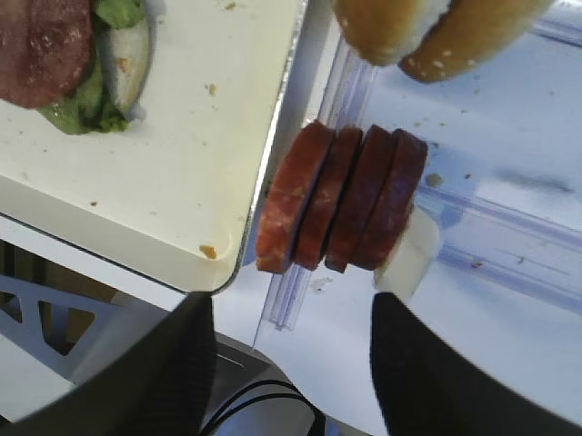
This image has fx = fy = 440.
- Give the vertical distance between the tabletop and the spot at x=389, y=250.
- 5.1cm
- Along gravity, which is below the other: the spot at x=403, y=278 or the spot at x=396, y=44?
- the spot at x=403, y=278
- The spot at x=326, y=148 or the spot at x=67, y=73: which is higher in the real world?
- the spot at x=326, y=148
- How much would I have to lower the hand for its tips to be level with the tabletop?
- 11.7cm
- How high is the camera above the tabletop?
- 21.4cm
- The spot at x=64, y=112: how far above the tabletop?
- 1.8cm
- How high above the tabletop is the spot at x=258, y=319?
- 0.0cm
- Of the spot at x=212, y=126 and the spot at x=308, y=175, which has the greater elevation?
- the spot at x=308, y=175
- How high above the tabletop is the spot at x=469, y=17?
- 7.8cm
